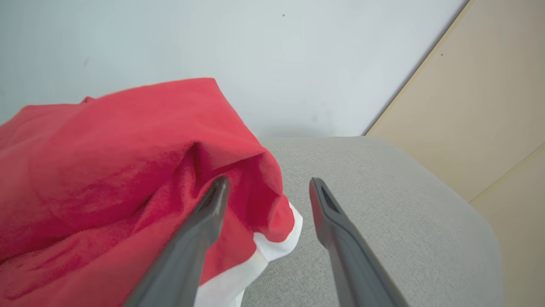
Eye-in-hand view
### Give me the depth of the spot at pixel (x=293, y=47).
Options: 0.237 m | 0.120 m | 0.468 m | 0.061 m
0.468 m

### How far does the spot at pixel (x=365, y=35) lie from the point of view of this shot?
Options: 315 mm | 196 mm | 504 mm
504 mm

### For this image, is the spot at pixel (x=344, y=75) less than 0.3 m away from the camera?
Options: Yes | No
No

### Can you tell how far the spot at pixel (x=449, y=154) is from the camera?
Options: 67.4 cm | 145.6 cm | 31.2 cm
67.4 cm

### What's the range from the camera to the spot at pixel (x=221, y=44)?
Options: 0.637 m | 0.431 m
0.431 m

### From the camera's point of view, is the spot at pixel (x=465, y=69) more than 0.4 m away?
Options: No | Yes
Yes

